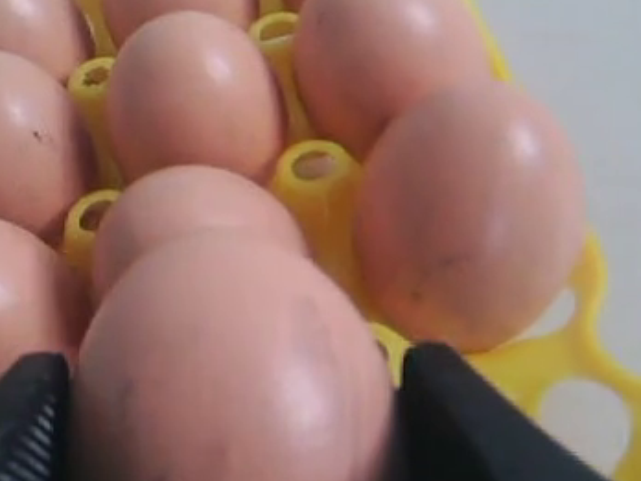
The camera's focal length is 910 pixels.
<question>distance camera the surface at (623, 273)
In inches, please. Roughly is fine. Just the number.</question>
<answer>9</answer>
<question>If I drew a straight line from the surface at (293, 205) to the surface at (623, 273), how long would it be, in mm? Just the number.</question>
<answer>91</answer>
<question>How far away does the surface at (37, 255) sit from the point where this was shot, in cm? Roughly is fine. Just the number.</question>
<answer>17</answer>
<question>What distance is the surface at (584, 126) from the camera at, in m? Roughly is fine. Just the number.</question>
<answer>0.26</answer>
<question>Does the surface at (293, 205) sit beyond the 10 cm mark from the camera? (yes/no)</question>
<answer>Yes.</answer>
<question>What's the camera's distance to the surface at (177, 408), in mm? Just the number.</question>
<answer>95</answer>
